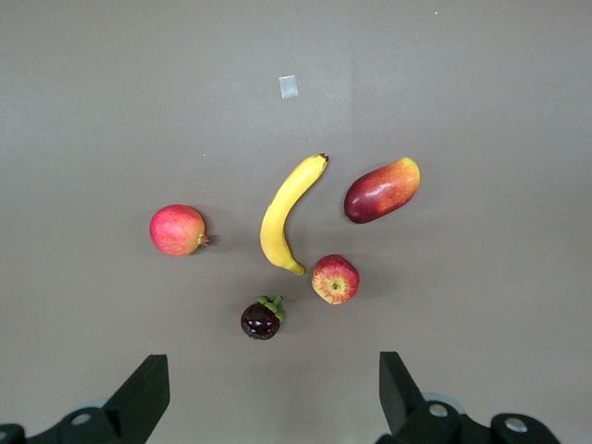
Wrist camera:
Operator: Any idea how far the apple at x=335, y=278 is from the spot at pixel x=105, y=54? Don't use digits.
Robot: Four hundred seventy-one millimetres
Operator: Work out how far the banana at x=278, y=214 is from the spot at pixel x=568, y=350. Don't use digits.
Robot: Five hundred thirty millimetres
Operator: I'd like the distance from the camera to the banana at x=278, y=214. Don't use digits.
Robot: Five hundred twenty-four millimetres
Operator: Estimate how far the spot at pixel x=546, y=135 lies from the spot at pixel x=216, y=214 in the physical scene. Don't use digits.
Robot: Five hundred eight millimetres
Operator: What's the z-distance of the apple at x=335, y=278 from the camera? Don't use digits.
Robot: Five hundred seventeen millimetres
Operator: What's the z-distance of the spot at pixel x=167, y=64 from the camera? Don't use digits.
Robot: Five hundred twenty-three millimetres
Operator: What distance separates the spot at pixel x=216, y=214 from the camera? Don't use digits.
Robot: Five hundred sixty-six millimetres
